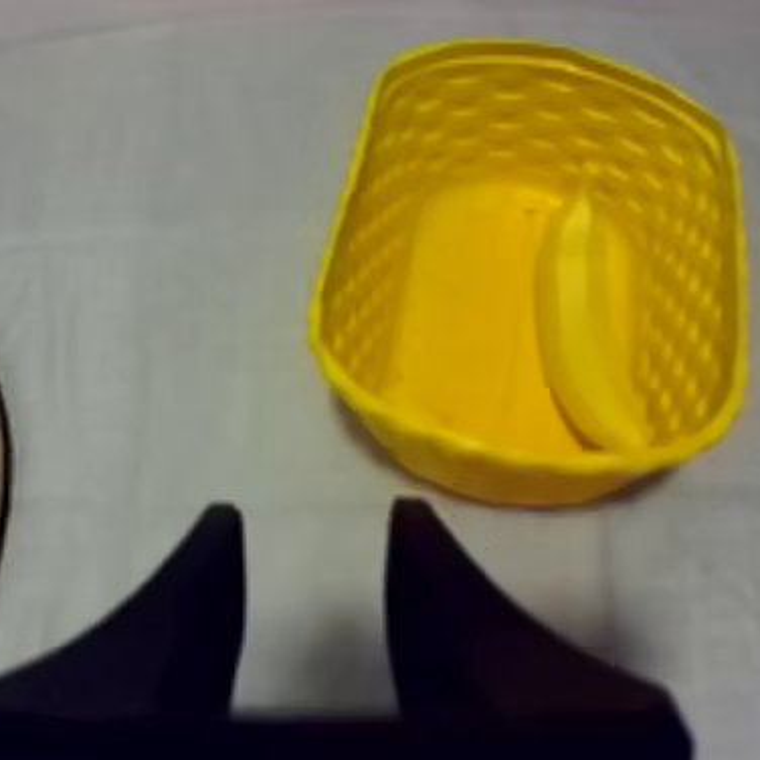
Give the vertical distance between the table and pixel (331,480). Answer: Approximately 0.0 cm
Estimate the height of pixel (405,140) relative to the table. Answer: Approximately 6.0 cm
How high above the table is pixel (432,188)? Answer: Approximately 1.6 cm
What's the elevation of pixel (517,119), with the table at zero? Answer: Approximately 5.4 cm
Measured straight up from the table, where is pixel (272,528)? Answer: Approximately 0.0 cm
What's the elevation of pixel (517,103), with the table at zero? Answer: Approximately 6.7 cm
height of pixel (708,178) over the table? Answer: Approximately 7.6 cm
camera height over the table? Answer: Approximately 37.0 cm
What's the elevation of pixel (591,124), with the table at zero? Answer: Approximately 6.1 cm
